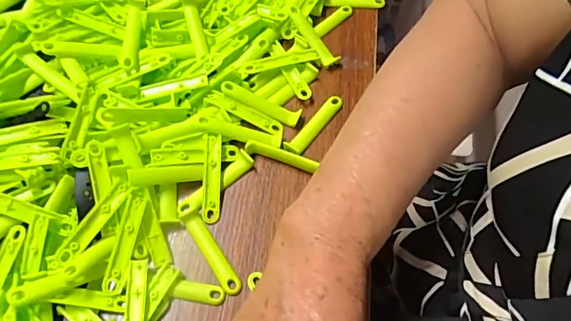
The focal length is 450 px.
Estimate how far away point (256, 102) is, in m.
0.411
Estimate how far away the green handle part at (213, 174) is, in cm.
38.2
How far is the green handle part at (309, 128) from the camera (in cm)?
41.2
